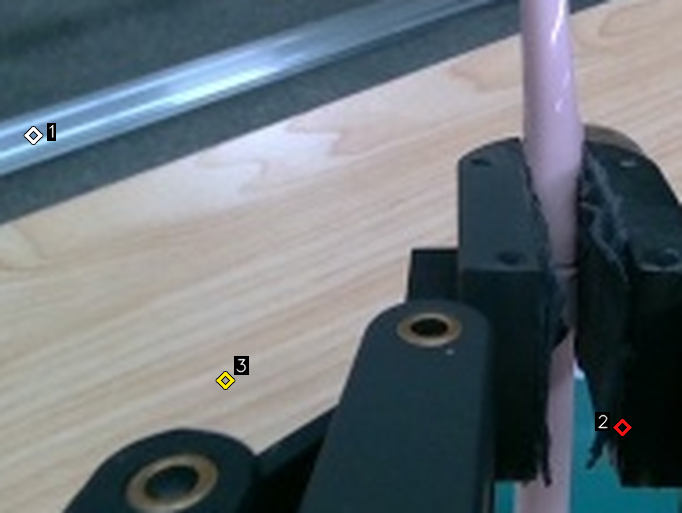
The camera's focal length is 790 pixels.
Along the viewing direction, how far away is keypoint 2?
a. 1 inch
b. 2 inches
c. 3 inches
c
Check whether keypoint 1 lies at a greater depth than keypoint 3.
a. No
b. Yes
b
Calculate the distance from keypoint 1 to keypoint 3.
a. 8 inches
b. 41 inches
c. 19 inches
b
